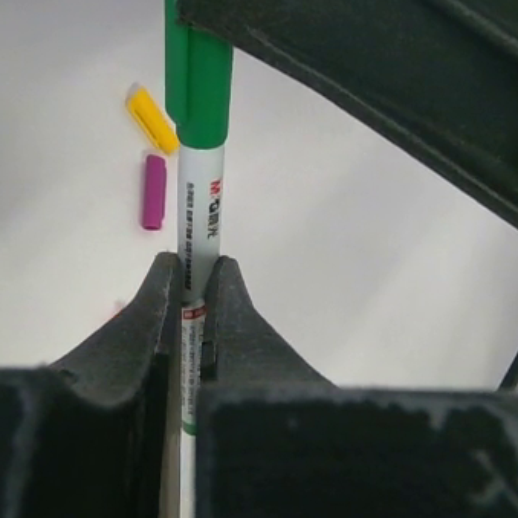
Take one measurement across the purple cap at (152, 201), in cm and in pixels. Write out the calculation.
True size: about 4.2 cm
Edges: (151, 230), (156, 157)
Size in pixels = sqrt((156 - 151)^2 + (230 - 157)^2) = 73 px
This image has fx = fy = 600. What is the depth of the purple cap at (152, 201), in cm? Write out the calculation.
Depth = focal length * true size / size in pixels = 600 * 4.2 / 73 = 34.5 cm
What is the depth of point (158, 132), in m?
0.348
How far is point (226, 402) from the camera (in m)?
0.034
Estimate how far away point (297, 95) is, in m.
0.430
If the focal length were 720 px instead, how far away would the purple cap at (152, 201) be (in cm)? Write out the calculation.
Depth = focal length * true size / size in pixels = 720 * 4.2 / 73 = 41.4 cm
